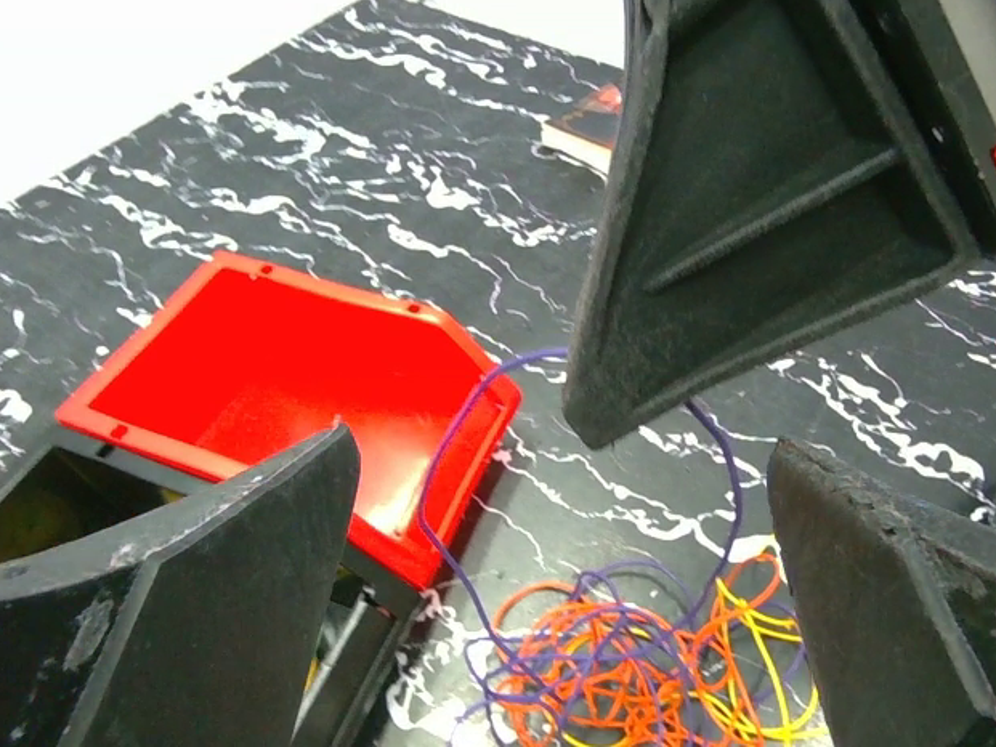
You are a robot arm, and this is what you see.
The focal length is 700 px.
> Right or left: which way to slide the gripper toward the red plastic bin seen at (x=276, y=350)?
left
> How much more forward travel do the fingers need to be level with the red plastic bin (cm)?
18.8
